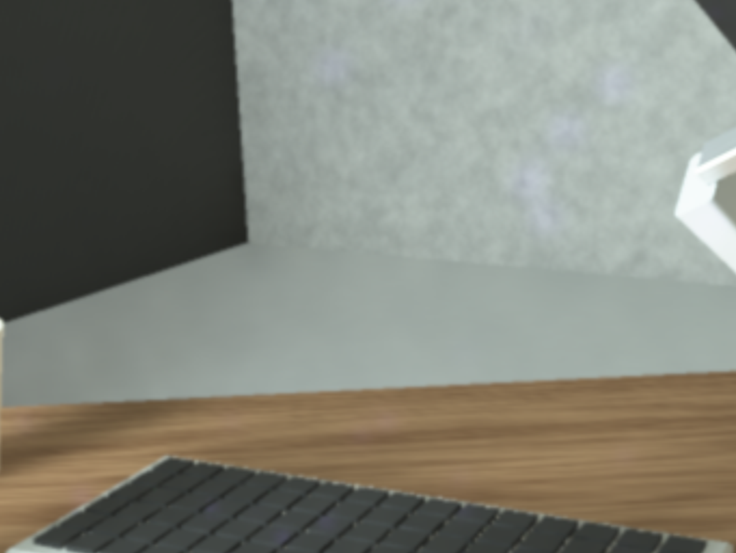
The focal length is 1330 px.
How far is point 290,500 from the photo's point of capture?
64.2 cm

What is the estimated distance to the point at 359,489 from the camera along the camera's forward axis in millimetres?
652

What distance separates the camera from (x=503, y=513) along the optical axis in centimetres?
61.7

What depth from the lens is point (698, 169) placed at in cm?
36.5

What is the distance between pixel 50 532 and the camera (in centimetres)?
61.5

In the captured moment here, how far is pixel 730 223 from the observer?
0.364 metres

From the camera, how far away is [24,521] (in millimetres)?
671
